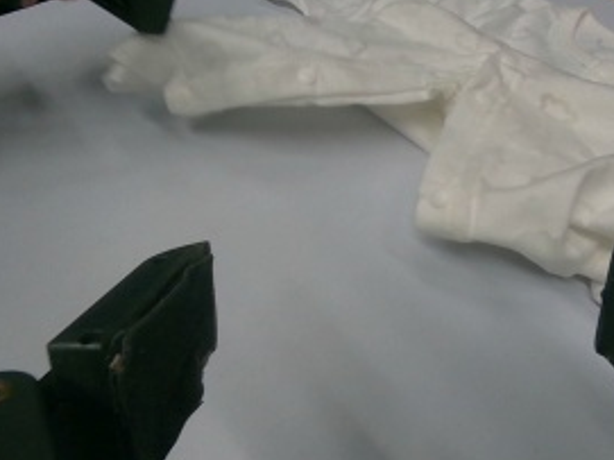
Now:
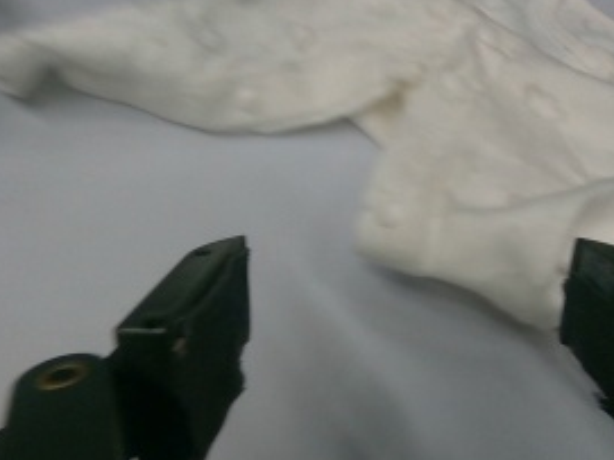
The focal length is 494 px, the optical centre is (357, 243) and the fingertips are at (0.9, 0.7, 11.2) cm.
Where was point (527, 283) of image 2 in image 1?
[548, 238]
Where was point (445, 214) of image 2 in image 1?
[481, 194]
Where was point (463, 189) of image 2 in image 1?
[494, 175]
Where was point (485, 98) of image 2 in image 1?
[509, 108]
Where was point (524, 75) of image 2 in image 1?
[540, 88]
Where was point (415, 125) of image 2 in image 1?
[453, 133]
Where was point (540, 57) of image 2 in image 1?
[554, 73]
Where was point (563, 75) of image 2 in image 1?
[572, 85]
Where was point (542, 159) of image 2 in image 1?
[557, 150]
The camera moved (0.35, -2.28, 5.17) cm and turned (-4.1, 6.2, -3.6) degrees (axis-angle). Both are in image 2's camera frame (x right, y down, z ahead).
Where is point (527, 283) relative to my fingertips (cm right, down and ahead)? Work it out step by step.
Match in image 1: (548, 238)
Lens distortion: small
Without the rotation = (548, 238) rotated by (4.1, -6.2, 3.6) degrees = (490, 213)
Parallax in y = 213 - 283 = -70 px
Pixels from centre = 213 - 243 = -30 px
Depth = (focal length · move down - pixels from centre · move ahead) / parallax = (494 · (-2.28) - (-30) · 5.17) / (-70) = (-1126.32 - (-155.1)) / (-70) = -971.22 / (-70) = 13.9 cm
Right of the camera = (x - centre x) · depth / focal length = (527 - 357) · 13.9 / 494 = 4.8 cm
Down from the camera = (y - centre y) · depth / focal length = (283 - 243) · 13.9 / 494 = 1.1 cm
Offset = (right, down, depth) - fingertips = (4.8, 1.1, 13.9) - (0.9, 0.7, 11.2) = (3.9, 0.4, 2.7) cm
Between the fingers? no
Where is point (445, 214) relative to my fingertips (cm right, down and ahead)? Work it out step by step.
Match in image 1: (481, 194)
Lens distortion: small
Without the rotation = (481, 194) rotated by (4.1, -6.2, 3.6) degrees = (430, 166)
Parallax in y = 166 - 214 = -48 px
Pixels from centre = 166 - 243 = -77 px
Depth = (focal length · move down - pixels from centre · move ahead) / parallax = (494 · (-2.28) - (-77) · 5.17) / (-48) = (-1126.32 - (-398.09)) / (-48) = -728.23 / (-48) = 15.2 cm
Right of the camera = (x - centre x) · depth / focal length = (445 - 357) · 15.2 / 494 = 2.7 cm
Down from the camera = (y - centre y) · depth / focal length = (214 - 243) · 15.2 / 494 = -0.9 cm
Offset = (right, down, depth) - fingertips = (2.7, -0.9, 15.2) - (0.9, 0.7, 11.2) = (1.8, -1.6, 4.0) cm
Between the fingers? no
